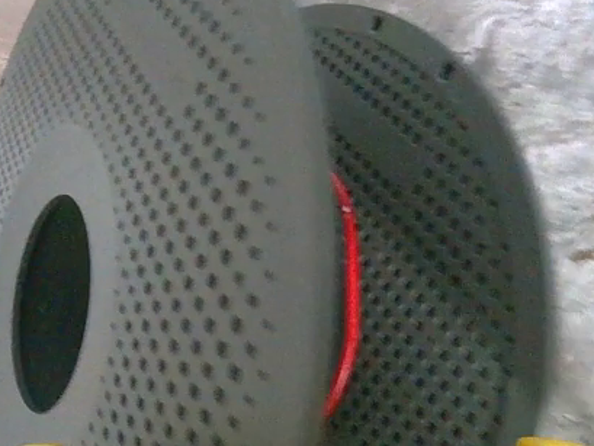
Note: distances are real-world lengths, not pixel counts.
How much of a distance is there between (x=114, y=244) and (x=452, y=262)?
0.074 metres

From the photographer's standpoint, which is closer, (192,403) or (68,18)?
(192,403)

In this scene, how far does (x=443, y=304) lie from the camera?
0.424 feet

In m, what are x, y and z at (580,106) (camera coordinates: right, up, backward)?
(0.057, 0.023, -0.116)

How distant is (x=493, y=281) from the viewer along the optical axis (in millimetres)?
121

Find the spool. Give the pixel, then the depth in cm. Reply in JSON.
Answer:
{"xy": [183, 227], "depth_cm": 9.3}

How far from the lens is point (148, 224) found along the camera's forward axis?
10.0 cm

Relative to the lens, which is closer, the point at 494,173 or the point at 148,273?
the point at 148,273

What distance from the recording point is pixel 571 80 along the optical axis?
0.389 ft

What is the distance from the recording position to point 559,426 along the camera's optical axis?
10.8cm

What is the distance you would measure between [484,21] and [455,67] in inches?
0.51

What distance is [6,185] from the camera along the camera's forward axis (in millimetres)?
174

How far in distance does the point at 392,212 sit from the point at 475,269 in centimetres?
2.8

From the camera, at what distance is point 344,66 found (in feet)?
0.546

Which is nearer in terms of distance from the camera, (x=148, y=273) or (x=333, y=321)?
(x=333, y=321)

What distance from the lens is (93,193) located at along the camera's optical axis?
0.122 metres

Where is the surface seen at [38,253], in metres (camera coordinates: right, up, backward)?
(-0.074, -0.009, -0.159)

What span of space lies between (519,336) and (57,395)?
114mm
